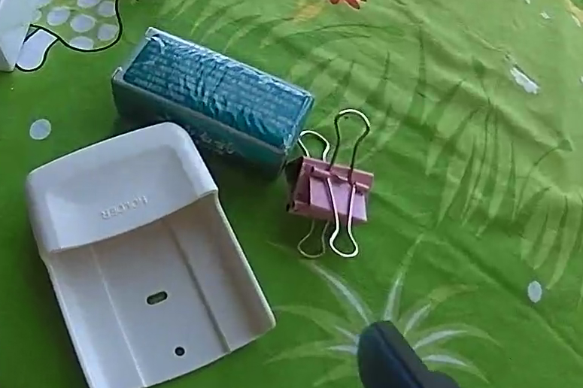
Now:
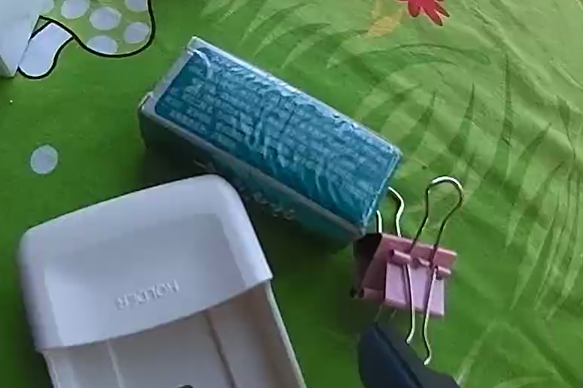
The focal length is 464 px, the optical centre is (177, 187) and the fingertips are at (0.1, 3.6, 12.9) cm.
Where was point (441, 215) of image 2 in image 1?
[351, 139]
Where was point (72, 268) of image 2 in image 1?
[66, 190]
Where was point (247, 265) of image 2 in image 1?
[197, 180]
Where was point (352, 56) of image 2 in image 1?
[281, 38]
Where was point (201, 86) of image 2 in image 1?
[156, 59]
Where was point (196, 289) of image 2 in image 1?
[160, 201]
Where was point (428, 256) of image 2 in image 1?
[346, 175]
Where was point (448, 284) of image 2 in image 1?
[370, 200]
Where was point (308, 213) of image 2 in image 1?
[242, 144]
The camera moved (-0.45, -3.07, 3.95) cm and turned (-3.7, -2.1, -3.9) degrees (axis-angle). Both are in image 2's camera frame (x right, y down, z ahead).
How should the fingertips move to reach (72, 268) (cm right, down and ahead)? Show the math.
Same point in image 1: (66, 190)
Lens distortion: small
With the camera's turn undone = (66, 190) rotated by (3.7, 2.1, 3.9) degrees = (85, 153)
Shift in y = 153 - 268 = -115 px
Pixels from centre = 153 - 187 = -34 px
Depth = (focal length · move down - pixels from centre · move ahead) / shift = (464 · (-3.07) - (-34) · 3.95) / (-115) = (-1424.48 - (-134.3)) / (-115) = -1290.18 / (-115) = 11.2 cm
Right of the camera = (x - centre x) · depth / focal length = (72 - 177) · 11.2 / 464 = -2.5 cm
Down from the camera = (y - centre y) · depth / focal length = (268 - 187) · 11.2 / 464 = 2.0 cm
From the fingertips = (right, down, depth) - fingertips = (-2.5, 2.0, 11.2) - (0.1, 3.6, 12.9) = (-2.6, -1.6, -1.7) cm
Between the fingers? no
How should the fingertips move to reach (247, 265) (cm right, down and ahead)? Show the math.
Same point in image 1: (197, 180)
Lens distortion: small
With the camera's turn undone = (197, 180) rotated by (3.7, 2.1, 3.9) degrees = (216, 152)
Shift in y = 152 - 265 = -113 px
Pixels from centre = 152 - 187 = -35 px
Depth = (focal length · move down - pixels from centre · move ahead) / shift = (464 · (-3.07) - (-35) · 3.95) / (-113) = (-1424.48 - (-138.25)) / (-113) = -1286.23 / (-113) = 11.4 cm
Right of the camera = (x - centre x) · depth / focal length = (247 - 177) · 11.4 / 464 = 1.7 cm
Down from the camera = (y - centre y) · depth / focal length = (265 - 187) · 11.4 / 464 = 1.9 cm
From the fingertips = (right, down, depth) - fingertips = (1.7, 1.9, 11.4) - (0.1, 3.6, 12.9) = (1.6, -1.7, -1.5) cm
Between the fingers? no
